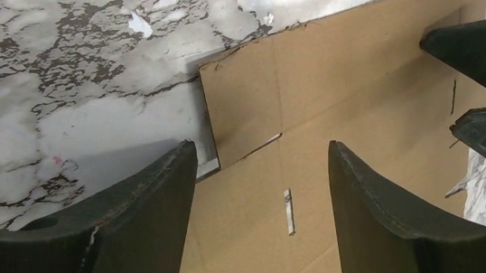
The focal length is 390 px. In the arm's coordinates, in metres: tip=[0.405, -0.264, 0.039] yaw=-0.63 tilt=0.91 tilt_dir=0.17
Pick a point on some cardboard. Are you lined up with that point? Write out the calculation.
Cardboard: pixel (336, 80)
Going straight down, the gripper lands at: (228, 134)
Offset right in the image ≈ 0.068 m
Offset up in the image ≈ 0.014 m
Image right, in the arm's axes = (cos(yaw), sin(yaw)) = (cos(-0.63), sin(-0.63)) = (0.808, -0.589)
Image up, in the arm's axes = (-sin(yaw), cos(yaw)) = (0.589, 0.808)
Move = offset right × image right + offset up × image up = 0.068 × (0.808, -0.589) + 0.014 × (0.589, 0.808) = (0.063, -0.029) m
New position = tip + move = (0.405, -0.264) + (0.063, -0.029) = (0.468, -0.293) m
Length of the move = √(0.063² + (-0.029)²) = 0.069 m
Lined up (within 0.02 m)? 0.069 ≥ 0.02, so no
